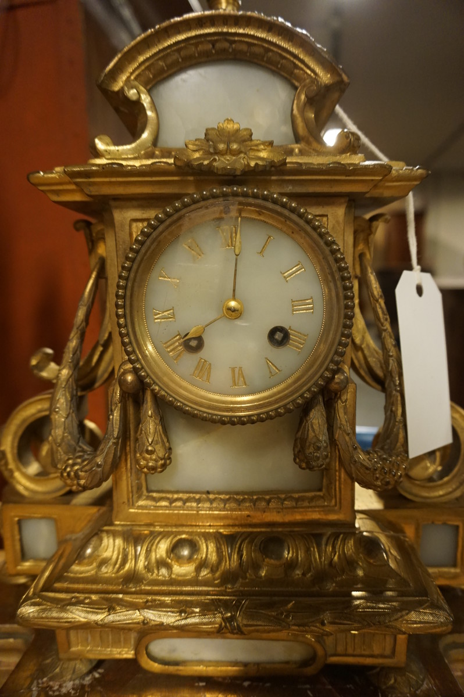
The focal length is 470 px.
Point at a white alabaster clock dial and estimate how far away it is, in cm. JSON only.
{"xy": [234, 306], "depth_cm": 20.1}
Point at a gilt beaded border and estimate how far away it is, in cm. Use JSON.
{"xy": [258, 196], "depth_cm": 19.2}
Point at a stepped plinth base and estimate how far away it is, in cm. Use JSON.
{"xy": [235, 599], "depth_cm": 19.7}
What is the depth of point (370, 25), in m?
0.292
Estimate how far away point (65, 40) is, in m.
0.298
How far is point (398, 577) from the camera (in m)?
0.204
